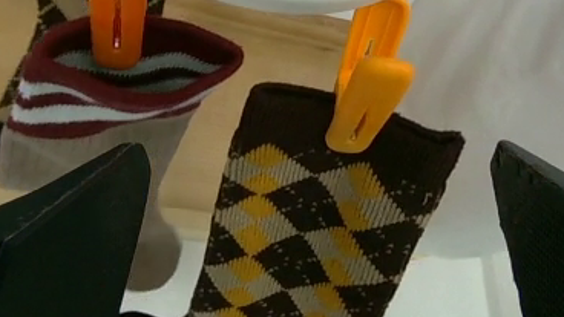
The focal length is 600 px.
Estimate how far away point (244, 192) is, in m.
0.215
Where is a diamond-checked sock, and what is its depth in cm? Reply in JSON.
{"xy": [318, 228], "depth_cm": 21.9}
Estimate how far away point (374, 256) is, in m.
0.215
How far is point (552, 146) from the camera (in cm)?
38.4
